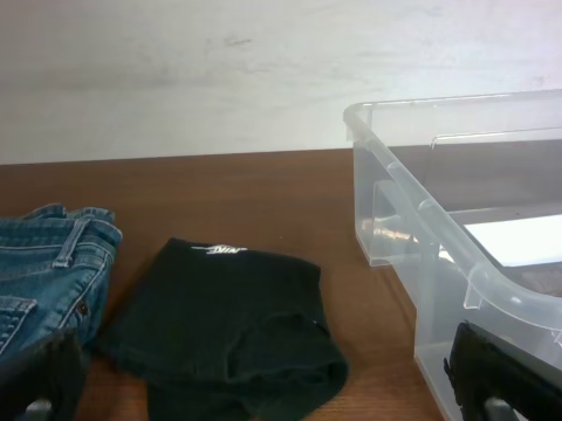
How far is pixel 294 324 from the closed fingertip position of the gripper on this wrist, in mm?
193

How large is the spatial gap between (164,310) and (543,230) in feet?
1.304

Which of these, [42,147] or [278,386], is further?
[42,147]

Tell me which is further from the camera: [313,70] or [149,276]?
[313,70]

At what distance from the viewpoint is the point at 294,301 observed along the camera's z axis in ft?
0.988

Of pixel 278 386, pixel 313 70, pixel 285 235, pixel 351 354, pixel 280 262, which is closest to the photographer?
pixel 278 386

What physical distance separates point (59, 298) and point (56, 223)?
0.107 meters

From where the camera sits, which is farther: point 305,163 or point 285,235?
point 305,163

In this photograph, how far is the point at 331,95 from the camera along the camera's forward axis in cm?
60.0

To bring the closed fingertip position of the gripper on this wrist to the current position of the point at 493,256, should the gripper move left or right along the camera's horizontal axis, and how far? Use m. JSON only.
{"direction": "right", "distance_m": 0.214}

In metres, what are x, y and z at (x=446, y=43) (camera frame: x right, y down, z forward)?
(0.245, -0.247, 0.565)

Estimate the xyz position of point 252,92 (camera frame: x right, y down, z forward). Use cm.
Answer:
(-4.5, -18.4, 59.3)

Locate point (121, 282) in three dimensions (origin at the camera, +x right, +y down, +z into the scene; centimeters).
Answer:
(-15.8, 7.1, 36.9)

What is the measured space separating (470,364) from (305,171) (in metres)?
0.495

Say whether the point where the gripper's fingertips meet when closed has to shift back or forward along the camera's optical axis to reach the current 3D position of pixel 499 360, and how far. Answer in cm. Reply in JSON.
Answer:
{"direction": "back", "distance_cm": 1.9}

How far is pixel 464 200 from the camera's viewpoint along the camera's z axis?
17.51 inches

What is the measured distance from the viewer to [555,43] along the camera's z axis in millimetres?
570

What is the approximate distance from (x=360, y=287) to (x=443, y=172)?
16.6 centimetres

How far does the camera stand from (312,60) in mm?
572

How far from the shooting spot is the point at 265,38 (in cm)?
55.3

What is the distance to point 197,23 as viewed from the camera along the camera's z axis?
0.539m

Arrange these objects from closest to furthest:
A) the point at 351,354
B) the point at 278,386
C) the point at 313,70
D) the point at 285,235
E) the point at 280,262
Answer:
the point at 278,386, the point at 351,354, the point at 280,262, the point at 285,235, the point at 313,70

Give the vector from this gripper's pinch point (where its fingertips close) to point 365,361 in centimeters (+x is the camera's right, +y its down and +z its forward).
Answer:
(6.7, 8.0, 19.1)

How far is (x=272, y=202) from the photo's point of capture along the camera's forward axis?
1.629 ft

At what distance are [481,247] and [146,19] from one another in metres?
0.523

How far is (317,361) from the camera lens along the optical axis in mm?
255

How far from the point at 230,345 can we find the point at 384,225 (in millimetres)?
181
